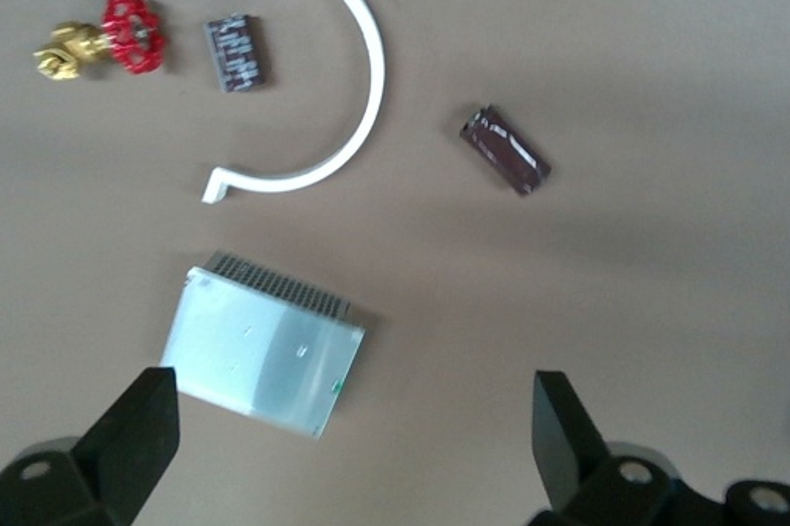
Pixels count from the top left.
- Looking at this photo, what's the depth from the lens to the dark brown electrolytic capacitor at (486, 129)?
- 410 mm
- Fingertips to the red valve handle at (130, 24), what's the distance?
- 305 mm
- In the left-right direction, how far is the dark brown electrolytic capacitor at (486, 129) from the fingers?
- 74 mm right
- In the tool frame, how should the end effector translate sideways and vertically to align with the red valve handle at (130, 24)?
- 155 mm left, 137 mm up
